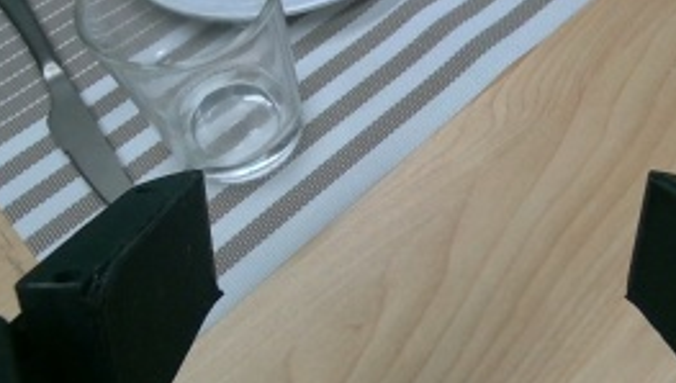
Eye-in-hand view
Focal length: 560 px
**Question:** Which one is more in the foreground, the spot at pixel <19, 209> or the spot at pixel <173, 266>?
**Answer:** The nearer one is the spot at pixel <173, 266>.

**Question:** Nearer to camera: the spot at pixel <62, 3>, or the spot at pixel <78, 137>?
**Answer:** The spot at pixel <78, 137> sits closer.

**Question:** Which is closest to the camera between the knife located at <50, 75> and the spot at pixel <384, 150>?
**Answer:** Closer: the spot at pixel <384, 150>

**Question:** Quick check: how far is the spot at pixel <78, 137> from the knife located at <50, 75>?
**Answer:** The distance is about 4.6cm.

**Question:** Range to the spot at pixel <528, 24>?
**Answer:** The depth is 29.6cm.

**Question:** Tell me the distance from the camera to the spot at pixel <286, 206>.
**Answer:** The depth is 25.9cm.

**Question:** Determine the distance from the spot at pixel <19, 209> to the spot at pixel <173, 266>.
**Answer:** Around 22.3cm, point to point.

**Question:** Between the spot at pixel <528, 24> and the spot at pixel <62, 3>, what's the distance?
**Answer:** Roughly 26.5cm in a straight line.

